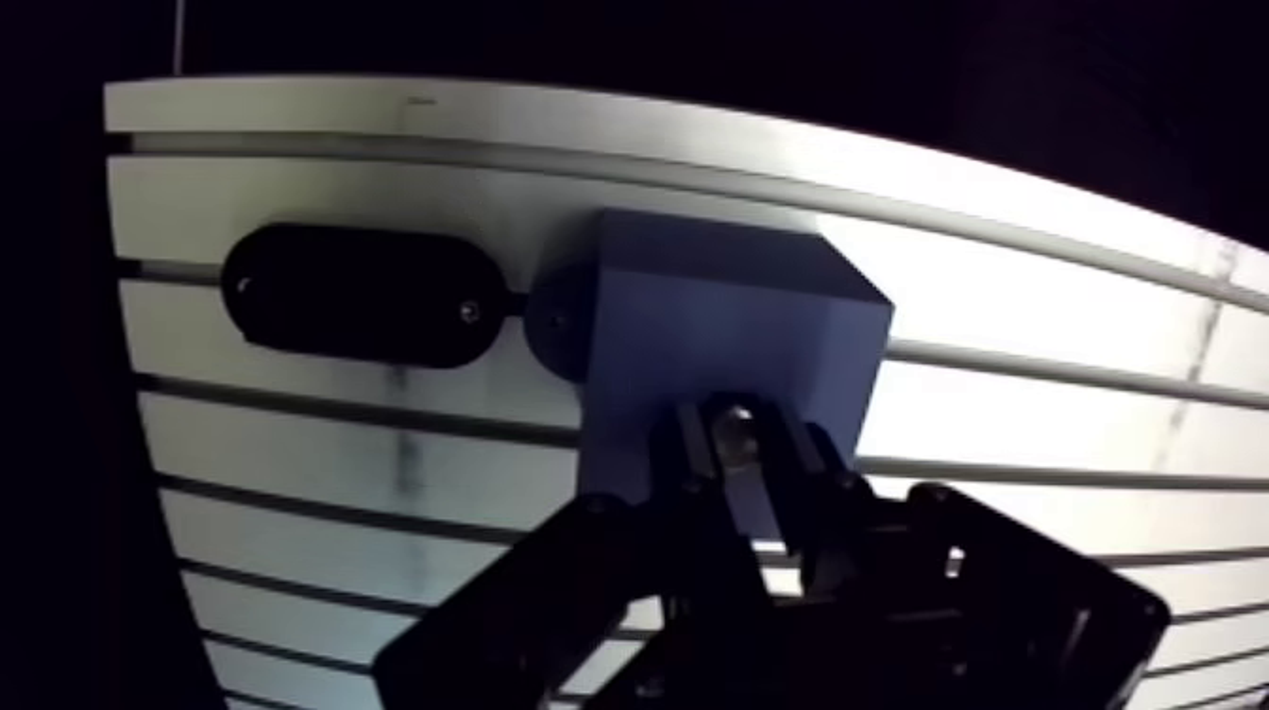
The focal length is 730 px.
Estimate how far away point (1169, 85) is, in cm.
20.6
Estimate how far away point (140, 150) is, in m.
0.227
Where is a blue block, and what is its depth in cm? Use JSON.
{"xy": [737, 312], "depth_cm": 17.2}
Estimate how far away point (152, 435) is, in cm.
27.0
